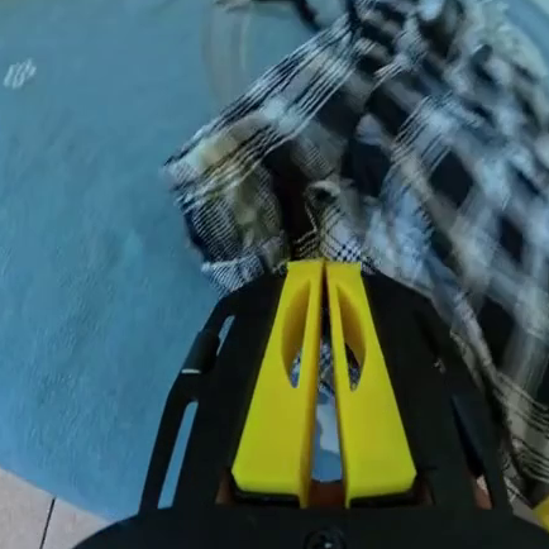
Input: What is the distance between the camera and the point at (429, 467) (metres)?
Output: ~0.058 m
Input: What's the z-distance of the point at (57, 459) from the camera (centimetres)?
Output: ~13.9 cm
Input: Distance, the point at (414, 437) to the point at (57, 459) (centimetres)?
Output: ~16.2 cm
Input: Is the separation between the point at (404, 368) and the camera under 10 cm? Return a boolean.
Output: true
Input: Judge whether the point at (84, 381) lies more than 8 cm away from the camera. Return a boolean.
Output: true
